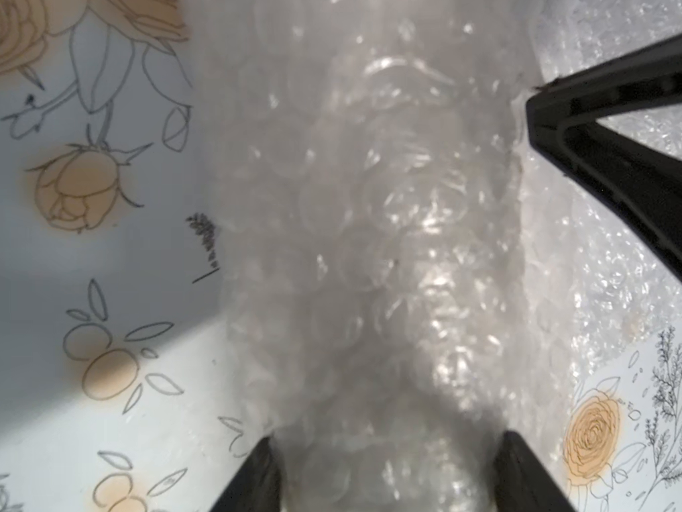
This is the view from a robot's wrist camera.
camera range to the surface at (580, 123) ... 0.108 m
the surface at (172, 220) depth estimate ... 0.121 m
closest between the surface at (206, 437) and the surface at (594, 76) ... the surface at (594, 76)
